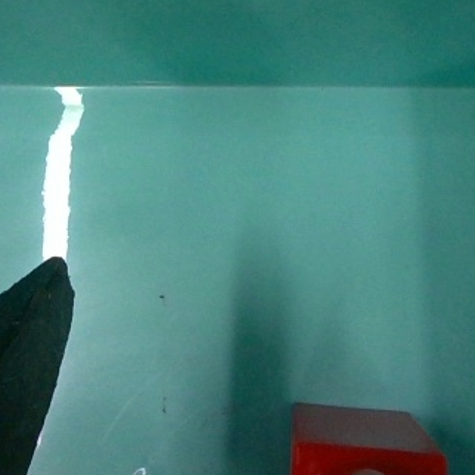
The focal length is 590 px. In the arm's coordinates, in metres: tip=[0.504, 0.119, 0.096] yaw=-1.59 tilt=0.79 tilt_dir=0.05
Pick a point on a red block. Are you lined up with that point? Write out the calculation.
Red block: pixel (368, 447)
Spot straight below the gripper: (311, 294)
Offset right in the image ≈ 0.011 m
Offset up in the image ≈ -0.031 m
Image right, in the arm's axes = (cos(yaw), sin(yaw)) = (cos(-1.59), sin(-1.59)) = (-0.019, -1.000)
Image up, in the arm's axes = (-sin(yaw), cos(yaw)) = (1.000, -0.019)
Move = offset right × image right + offset up × image up = 0.011 × (-0.019, -1.000) + (-0.031) × (1.000, -0.019) = (-0.031, -0.010) m
Goal = tip + move = (0.504, 0.119) + (-0.031, -0.010) = (0.473, 0.109) m
Length of the move = √((-0.031)² + (-0.010)²) = 0.033 m
Lined up (within 0.02 m)? 0.033 ≥ 0.02, so no
